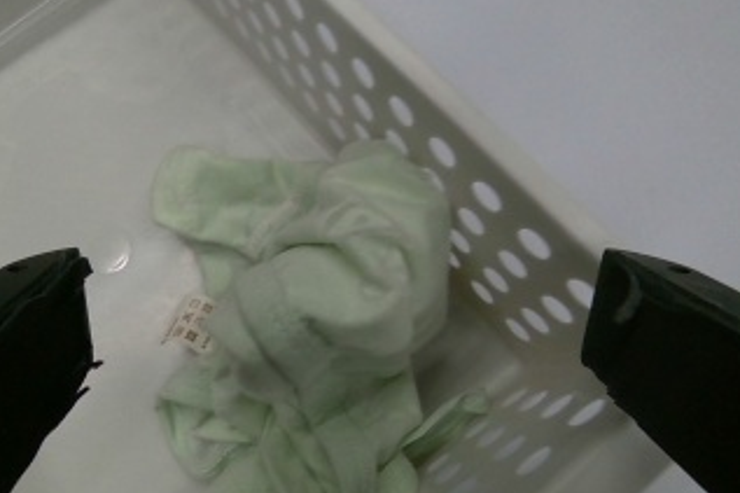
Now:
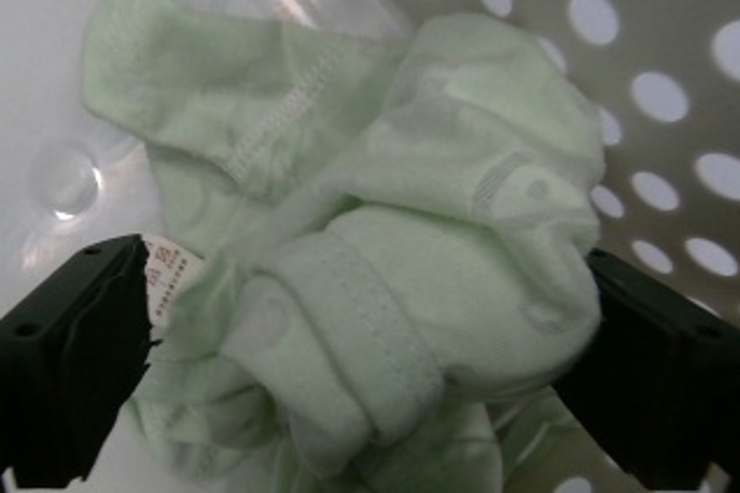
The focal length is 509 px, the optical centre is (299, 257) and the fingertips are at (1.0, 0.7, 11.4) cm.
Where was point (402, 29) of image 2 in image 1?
[330, 156]
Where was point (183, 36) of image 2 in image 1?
[214, 172]
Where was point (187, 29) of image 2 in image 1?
[217, 168]
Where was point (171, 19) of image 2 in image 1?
[207, 163]
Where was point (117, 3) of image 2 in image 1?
[174, 157]
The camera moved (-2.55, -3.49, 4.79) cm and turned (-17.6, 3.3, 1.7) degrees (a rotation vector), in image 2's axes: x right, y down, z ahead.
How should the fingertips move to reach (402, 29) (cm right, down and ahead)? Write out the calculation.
Match in image 1: (330, 156)
Lens distortion: small
Corrected for the turn = (330, 156) rotated by (17.6, -3.3, -1.7) degrees = (296, -23)
Parallax in x = 296 − 402 = -106 px
Pixels from centre = 296 − 299 = -3 px
Depth = (focal length × move right − pixels from centre × move ahead) ÷ parallax = (509 × (-2.55) − (-3) × 4.79) ÷ (-106) = (-1297.95 − (-14.37)) ÷ (-106) = -1283.58 ÷ (-106) = 12.1 cm
Right of the camera = (x − centre x) × depth ÷ focal length = (402 − 299) × 12.1 ÷ 509 = 2.4 cm
Down from the camera = (y − centre y) × depth ÷ focal length = (29 − 257) × 12.1 ÷ 509 = -5.4 cm
From the fingertips = (right, down, depth) − fingertips = (2.4, -5.4, 12.1) − (1.0, 0.7, 11.4) = (1.4, -6.1, 0.7) cm
Between the fingers? no
